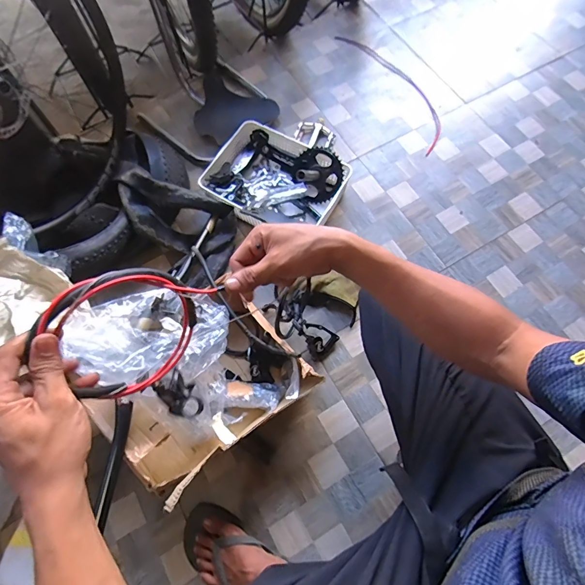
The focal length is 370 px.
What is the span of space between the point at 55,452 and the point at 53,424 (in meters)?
0.020

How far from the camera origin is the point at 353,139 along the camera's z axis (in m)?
1.072

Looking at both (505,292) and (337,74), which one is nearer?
(505,292)

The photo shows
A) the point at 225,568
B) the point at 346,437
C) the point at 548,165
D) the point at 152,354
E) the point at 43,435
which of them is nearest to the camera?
the point at 43,435

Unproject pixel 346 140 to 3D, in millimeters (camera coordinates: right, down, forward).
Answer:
(156, -439, 1070)

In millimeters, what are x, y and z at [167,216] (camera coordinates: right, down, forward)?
(-302, -184, 892)

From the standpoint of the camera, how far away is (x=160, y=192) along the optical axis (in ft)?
2.833

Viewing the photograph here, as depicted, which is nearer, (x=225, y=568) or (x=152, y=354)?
(x=152, y=354)

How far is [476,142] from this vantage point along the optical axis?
1.074 meters

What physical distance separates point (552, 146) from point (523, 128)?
96 millimetres

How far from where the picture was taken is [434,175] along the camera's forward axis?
1.028 meters

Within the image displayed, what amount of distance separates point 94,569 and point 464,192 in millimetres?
1072

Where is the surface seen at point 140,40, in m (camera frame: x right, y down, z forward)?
(-0.583, -0.966, 1.416)

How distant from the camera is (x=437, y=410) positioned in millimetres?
508

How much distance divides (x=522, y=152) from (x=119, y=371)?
116.4cm

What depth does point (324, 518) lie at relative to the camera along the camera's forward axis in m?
0.740

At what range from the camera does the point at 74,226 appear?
2.754 feet

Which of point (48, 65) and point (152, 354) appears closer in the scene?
point (152, 354)

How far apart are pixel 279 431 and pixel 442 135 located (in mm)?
936

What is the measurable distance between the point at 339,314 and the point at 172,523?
0.558 meters

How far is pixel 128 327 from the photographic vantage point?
0.619 meters

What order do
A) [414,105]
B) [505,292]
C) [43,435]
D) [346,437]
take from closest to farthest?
[43,435] → [346,437] → [505,292] → [414,105]

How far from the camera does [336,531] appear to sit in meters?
0.731
